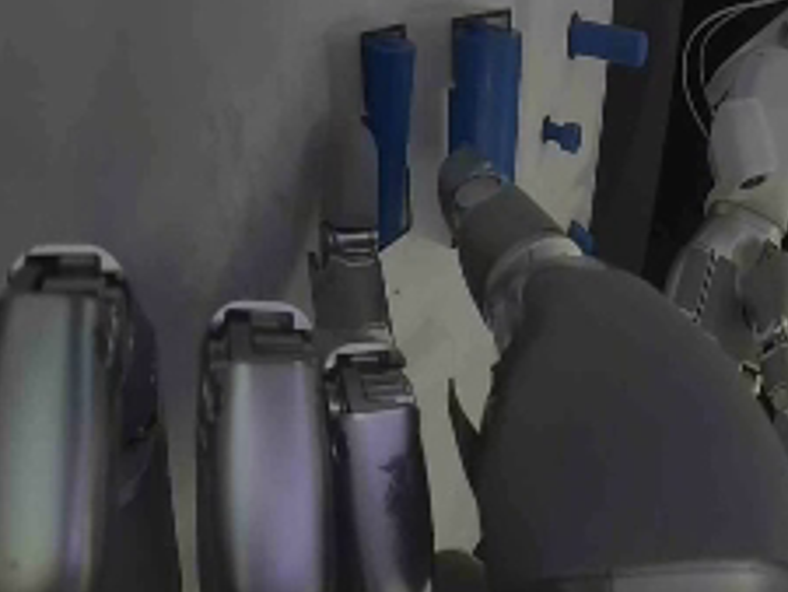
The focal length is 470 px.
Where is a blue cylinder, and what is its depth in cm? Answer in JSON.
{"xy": [481, 54], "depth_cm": 14.6}
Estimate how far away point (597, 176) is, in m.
0.369
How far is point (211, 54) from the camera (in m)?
0.100
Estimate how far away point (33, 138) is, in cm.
7.1
